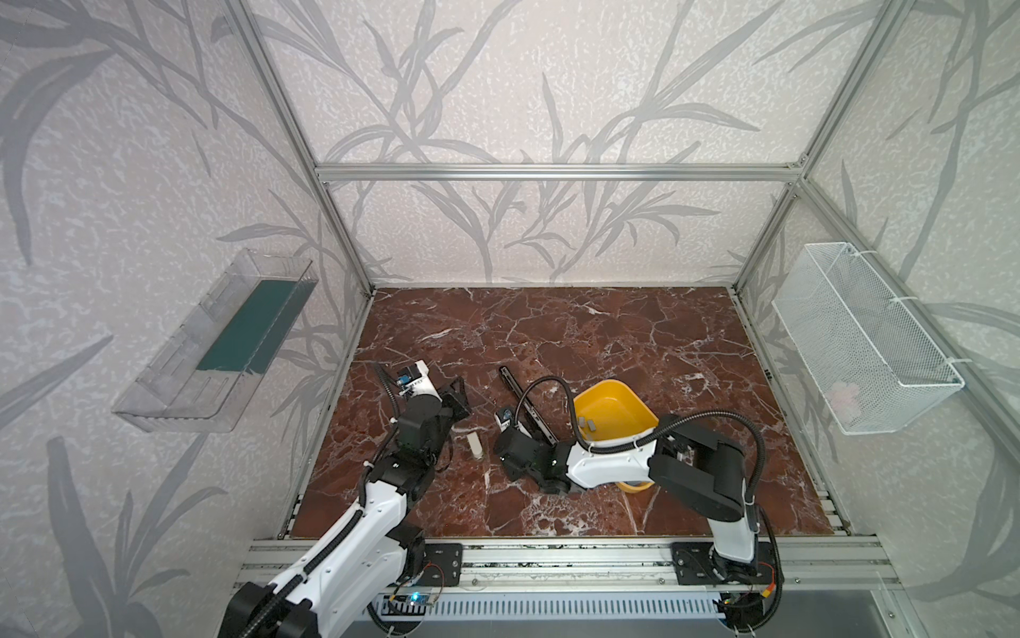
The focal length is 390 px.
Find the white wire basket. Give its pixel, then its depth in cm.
(866, 377), 78.2 cm
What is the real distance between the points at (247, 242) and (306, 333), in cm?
27.4
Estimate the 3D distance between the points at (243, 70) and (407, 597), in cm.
104.5
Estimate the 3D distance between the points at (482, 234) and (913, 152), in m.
0.95
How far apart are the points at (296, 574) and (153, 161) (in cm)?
62.0
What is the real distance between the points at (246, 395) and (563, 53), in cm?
85.3
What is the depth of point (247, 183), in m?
0.77
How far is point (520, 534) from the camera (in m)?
0.79
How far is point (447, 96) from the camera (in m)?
0.85
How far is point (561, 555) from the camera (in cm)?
77.5
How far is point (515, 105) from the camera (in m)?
0.86
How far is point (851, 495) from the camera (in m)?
0.85
